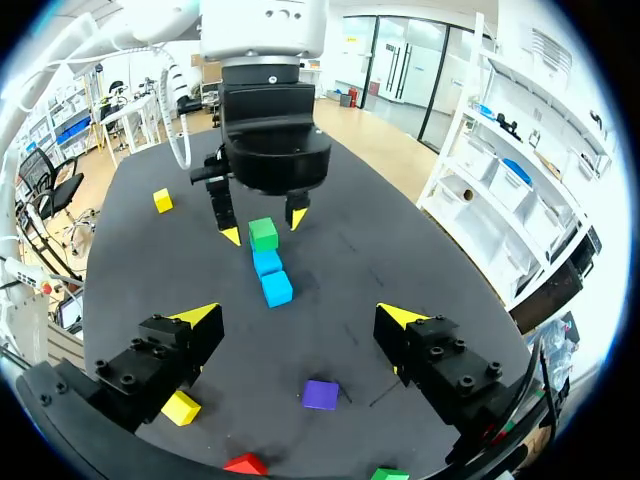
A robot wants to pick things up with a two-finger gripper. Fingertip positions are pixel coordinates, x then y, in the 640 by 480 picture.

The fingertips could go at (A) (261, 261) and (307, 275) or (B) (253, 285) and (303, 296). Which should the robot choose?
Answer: B

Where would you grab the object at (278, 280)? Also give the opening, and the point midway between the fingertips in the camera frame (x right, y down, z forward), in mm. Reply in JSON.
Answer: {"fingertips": [[257, 299], [295, 286]], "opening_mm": 52, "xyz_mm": [-37, 75, 256]}

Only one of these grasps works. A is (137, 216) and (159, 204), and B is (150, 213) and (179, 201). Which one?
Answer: B

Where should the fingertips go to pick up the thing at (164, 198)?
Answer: [[153, 209], [176, 198]]

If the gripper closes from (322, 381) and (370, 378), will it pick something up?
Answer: No

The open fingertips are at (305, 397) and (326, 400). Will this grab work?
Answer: No

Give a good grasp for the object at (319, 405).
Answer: [[291, 390], [342, 397]]

